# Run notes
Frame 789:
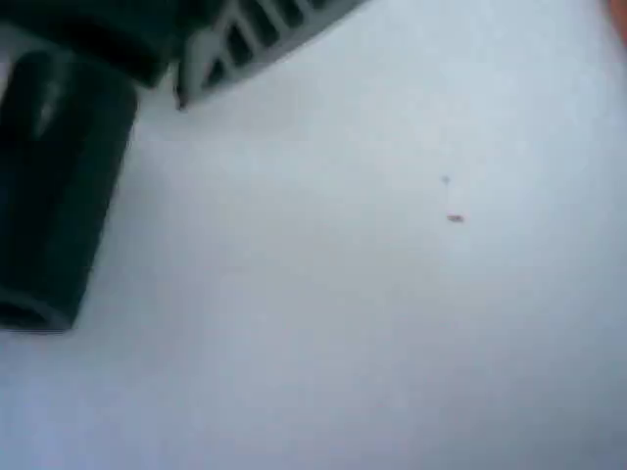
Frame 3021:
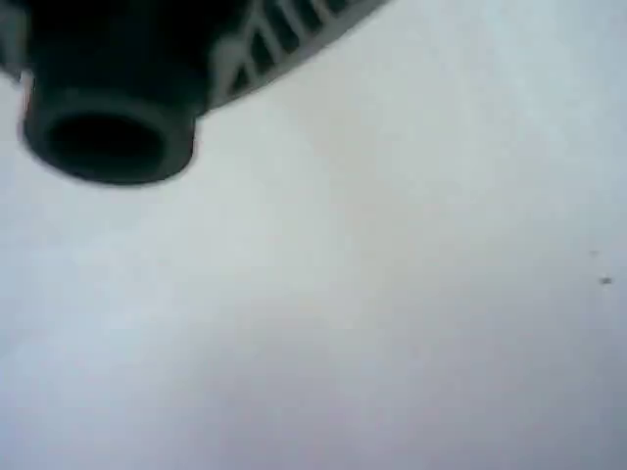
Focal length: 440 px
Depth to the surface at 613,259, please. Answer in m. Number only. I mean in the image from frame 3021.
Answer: 0.199
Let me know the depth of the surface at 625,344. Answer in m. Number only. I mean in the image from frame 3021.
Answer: 0.211
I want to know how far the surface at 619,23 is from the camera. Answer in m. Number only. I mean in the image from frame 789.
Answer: 0.133
